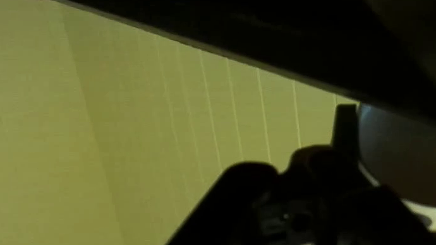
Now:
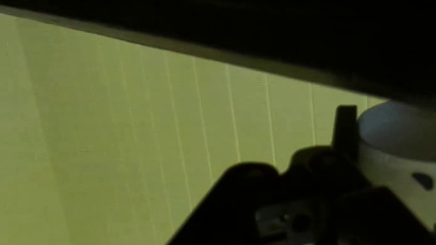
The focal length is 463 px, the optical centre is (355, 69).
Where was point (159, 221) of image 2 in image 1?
[191, 181]
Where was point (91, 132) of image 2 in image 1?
[128, 96]
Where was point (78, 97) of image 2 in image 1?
[115, 64]
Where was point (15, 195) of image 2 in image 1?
[59, 152]
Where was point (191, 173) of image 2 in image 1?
[221, 138]
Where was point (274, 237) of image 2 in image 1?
on the gripper
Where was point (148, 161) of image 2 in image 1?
[180, 126]
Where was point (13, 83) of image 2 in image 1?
[54, 49]
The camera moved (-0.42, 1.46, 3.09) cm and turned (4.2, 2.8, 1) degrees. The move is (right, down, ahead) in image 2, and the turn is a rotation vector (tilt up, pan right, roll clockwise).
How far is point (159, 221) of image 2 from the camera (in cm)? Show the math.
Same point in image 1: (191, 181)
Lens distortion: small
With the camera's turn undone = (191, 181) rotated by (-4.2, -2.8, -1) degrees = (164, 223)
Parallax in x = 164 − 159 = 5 px, too small to triangulate
Estimated depth ≈ 92.2 cm
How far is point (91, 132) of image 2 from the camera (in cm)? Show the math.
Same point in image 1: (128, 96)
Lens distortion: small
With the camera's turn undone = (128, 96) rotated by (-4.2, -2.8, -1) degrees = (98, 136)
Parallax in x = 98 − 91 = 7 px, too small to triangulate
Estimated depth ≈ 101.9 cm
